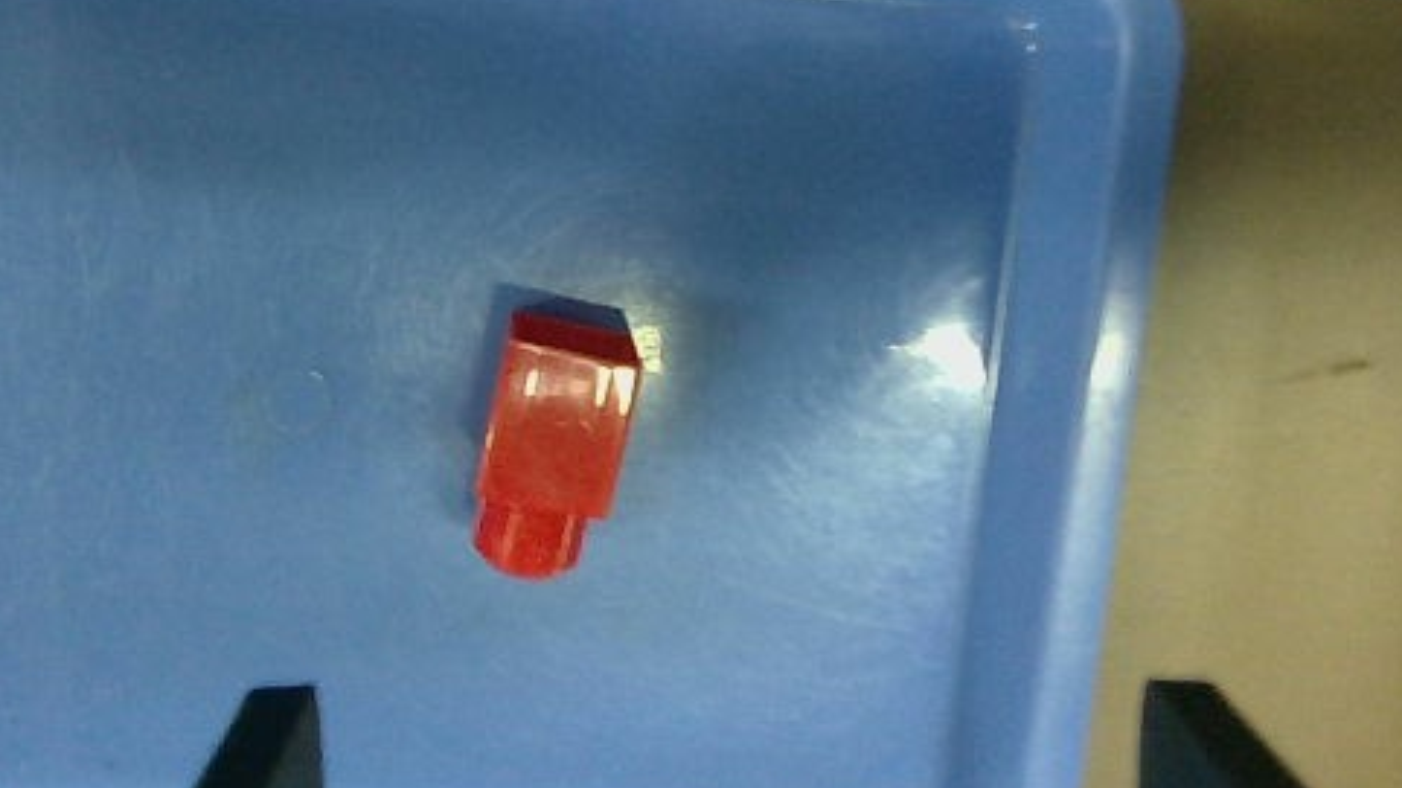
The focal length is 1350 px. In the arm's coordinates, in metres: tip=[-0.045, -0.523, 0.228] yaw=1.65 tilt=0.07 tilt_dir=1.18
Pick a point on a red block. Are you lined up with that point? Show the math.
Red block: pixel (571, 373)
Going straight down, the gripper lands at: (639, 359)
Error right in the image ≈ -0.016 m
Error up in the image ≈ -0.003 m
Image right, in the arm's axes = (cos(yaw), sin(yaw)) = (cos(1.65), sin(1.65)) = (-0.079, 0.997)
Image up, in the arm's axes = (-sin(yaw), cos(yaw)) = (-0.997, -0.079)
Move = error right · image right + error up · image up = -0.016 · (-0.079, 0.997) + (-0.003) · (-0.997, -0.079) = (0.004, -0.016) m
Goal = tip + move = (-0.045, -0.523) + (0.004, -0.016) = (-0.041, -0.539) m
Length of the move = √(0.004² + (-0.016)²) = 0.016 m
Lined up (within 0.02 m)? 0.016 < 0.02, so yes
